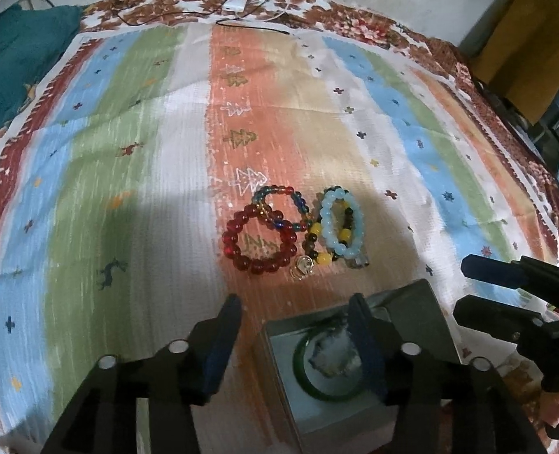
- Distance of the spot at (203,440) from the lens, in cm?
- ~13.4 cm
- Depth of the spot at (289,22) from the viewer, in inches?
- ~22.8 in
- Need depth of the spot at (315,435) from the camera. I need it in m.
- ~0.151 m
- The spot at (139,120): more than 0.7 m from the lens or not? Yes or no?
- no
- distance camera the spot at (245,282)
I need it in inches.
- ~8.5 in
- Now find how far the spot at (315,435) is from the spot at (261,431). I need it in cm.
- ~4.4 cm
